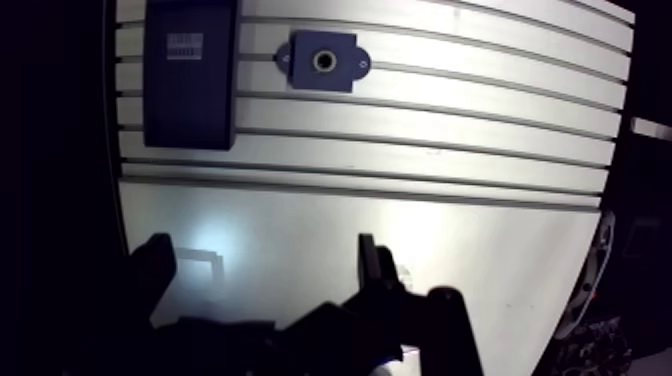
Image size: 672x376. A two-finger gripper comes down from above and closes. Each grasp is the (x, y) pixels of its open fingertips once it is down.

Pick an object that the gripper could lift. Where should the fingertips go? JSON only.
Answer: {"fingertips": [[326, 96], [333, 27]]}

